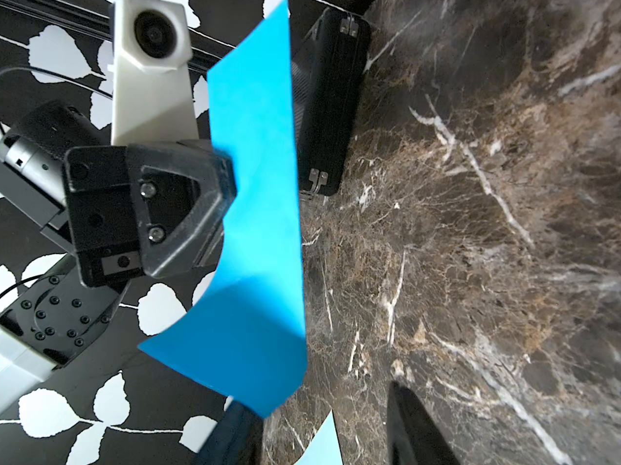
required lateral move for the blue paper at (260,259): Left.
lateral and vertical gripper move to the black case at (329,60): Right: 0.8 centimetres, then up: 6.4 centimetres.
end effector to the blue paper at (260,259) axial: 3.5 centimetres.
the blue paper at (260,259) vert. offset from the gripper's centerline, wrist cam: Up: 2.1 centimetres.
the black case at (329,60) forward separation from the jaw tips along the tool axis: 36.0 centimetres.
